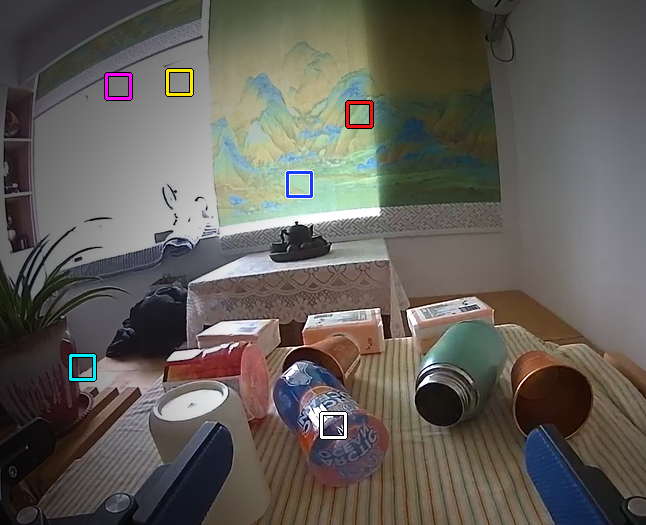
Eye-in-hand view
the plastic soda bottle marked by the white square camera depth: 0.24 metres.
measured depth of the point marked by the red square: 1.76 metres.
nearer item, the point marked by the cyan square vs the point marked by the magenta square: The point marked by the cyan square.
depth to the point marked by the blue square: 1.86 metres.
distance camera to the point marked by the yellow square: 2.53 metres.
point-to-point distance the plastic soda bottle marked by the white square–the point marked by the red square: 1.75 metres.
